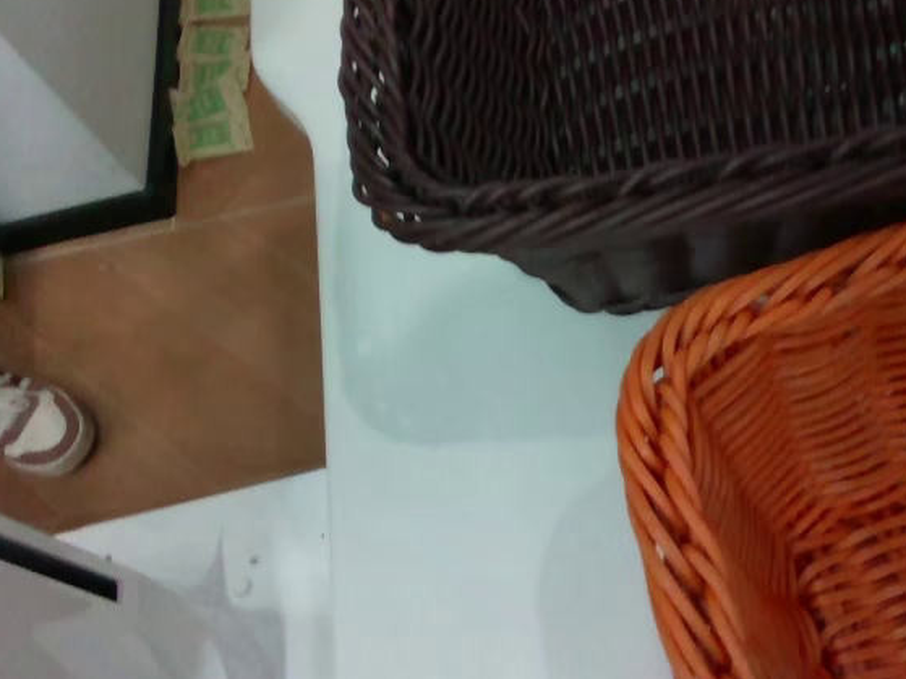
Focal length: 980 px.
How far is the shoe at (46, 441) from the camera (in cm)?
120.4
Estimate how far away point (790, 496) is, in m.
0.297
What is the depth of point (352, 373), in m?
0.362
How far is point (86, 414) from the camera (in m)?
1.248
